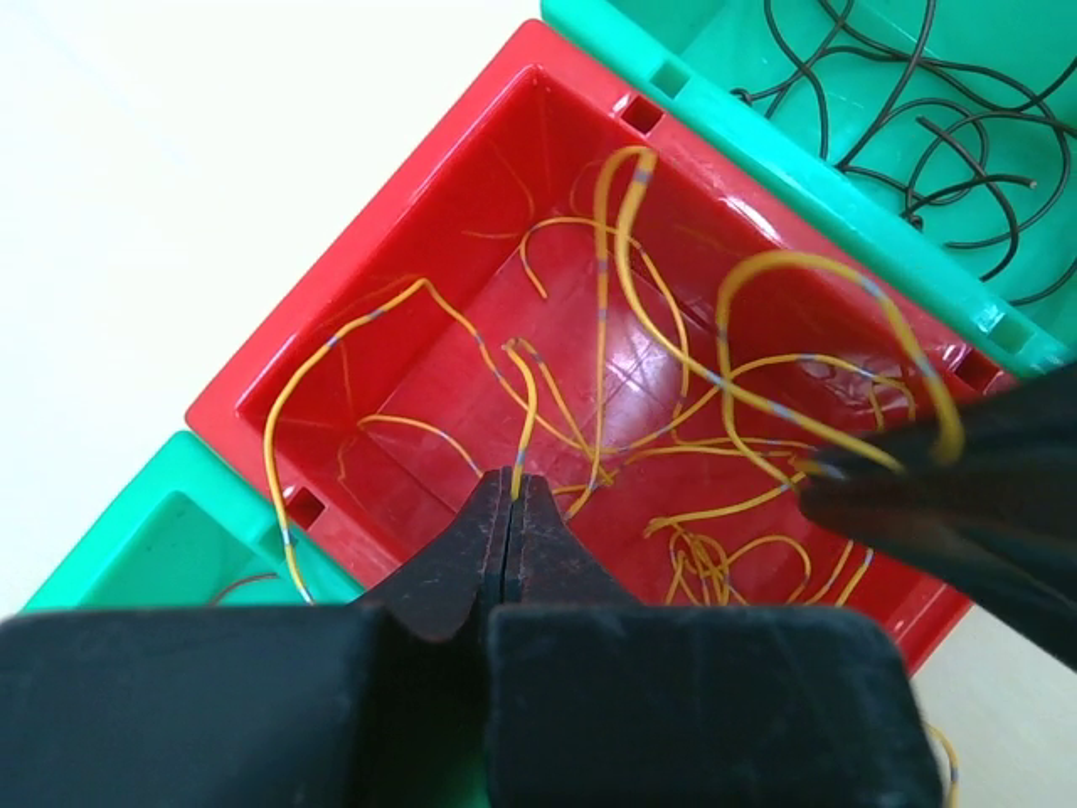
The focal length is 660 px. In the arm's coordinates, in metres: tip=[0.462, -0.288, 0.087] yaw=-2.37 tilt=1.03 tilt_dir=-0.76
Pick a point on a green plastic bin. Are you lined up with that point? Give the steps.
Green plastic bin: pixel (189, 529)
Where the gripper would land if it went straight down: (538, 491)
Offset right in the image ≈ -0.079 m
Offset up in the image ≈ -0.010 m
Image right, in the arm's axes = (cos(yaw), sin(yaw)) = (cos(-2.37), sin(-2.37)) = (-0.717, -0.697)
Image up, in the arm's axes = (-sin(yaw), cos(yaw)) = (0.697, -0.717)
Move = offset right * image right + offset up * image up = -0.079 * (-0.717, -0.697) + (-0.010) * (0.697, -0.717) = (0.050, 0.062) m
New position = tip + move = (0.462, -0.288) + (0.050, 0.062) = (0.512, -0.226) m
Distance to move = sqrt(0.050^2 + 0.062^2) = 0.080 m
Lined up (within 0.02 m)? 0.080 >= 0.02, so no
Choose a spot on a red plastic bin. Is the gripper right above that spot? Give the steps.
Red plastic bin: pixel (514, 155)
Where the gripper would land if it went straight down: (538, 491)
Offset right in the image ≈ -0.003 m
Offset up in the image ≈ 0.085 m
Image right, in the arm's axes = (cos(yaw), sin(yaw)) = (cos(-2.37), sin(-2.37)) = (-0.717, -0.697)
Image up, in the arm's axes = (-sin(yaw), cos(yaw)) = (0.697, -0.717)
Move = offset right * image right + offset up * image up = -0.003 * (-0.717, -0.697) + 0.085 * (0.697, -0.717) = (0.061, -0.059) m
New position = tip + move = (0.462, -0.288) + (0.061, -0.059) = (0.523, -0.347) m
Distance to move = sqrt(0.061^2 + (-0.059)^2) = 0.085 m
Lined up (within 0.02 m)? 0.085 >= 0.02, so no
